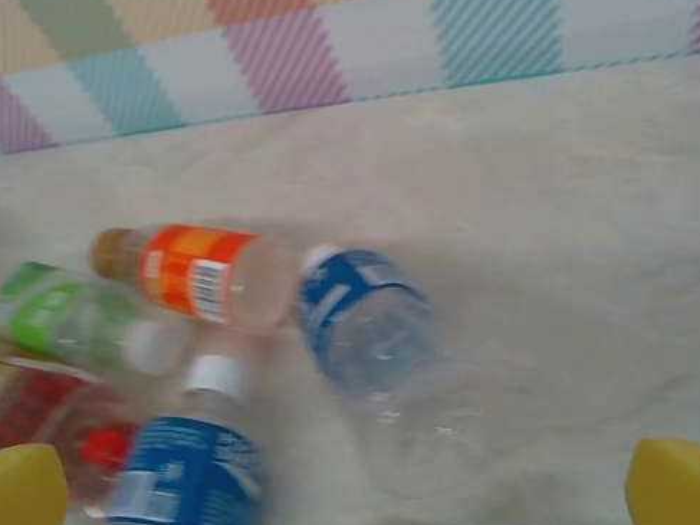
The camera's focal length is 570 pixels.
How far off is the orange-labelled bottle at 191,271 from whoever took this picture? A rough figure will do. 13 in
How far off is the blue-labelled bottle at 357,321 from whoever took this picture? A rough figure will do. 11 in
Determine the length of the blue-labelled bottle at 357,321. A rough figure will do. 5 in
